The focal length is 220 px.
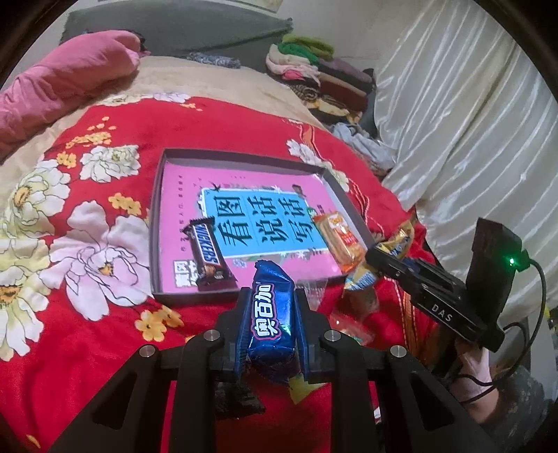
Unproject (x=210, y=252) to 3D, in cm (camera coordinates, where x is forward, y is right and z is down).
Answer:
(20.9, -6.5, 1.4)

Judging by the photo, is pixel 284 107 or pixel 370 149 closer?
pixel 284 107

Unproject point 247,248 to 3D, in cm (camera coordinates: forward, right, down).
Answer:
(25.3, -3.2, 1.1)

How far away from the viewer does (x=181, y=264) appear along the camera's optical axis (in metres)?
0.207

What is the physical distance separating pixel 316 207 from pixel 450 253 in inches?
56.01

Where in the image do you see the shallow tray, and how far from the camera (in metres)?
(157, 223), 0.214 metres

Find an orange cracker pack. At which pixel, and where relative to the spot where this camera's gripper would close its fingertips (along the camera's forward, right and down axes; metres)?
[339, 242], offset (0.160, 0.090, -0.029)

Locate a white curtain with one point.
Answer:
[470, 122]

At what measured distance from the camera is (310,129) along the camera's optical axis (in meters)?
0.630

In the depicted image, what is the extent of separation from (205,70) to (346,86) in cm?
117.4

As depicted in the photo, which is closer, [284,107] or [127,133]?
[127,133]

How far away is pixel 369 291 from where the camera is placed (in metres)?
0.244

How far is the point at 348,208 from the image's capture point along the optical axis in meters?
0.361

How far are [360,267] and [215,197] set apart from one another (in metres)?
0.206

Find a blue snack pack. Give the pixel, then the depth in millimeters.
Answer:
[270, 317], 102 millimeters

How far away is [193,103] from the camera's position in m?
0.474

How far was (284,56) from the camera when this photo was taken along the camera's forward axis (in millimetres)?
1264

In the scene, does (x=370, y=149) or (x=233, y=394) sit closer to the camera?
(x=233, y=394)

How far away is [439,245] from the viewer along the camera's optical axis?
1.231 metres

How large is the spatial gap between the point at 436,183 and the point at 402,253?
153.8 centimetres

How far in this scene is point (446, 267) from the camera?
1186 mm

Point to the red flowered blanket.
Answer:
(87, 244)
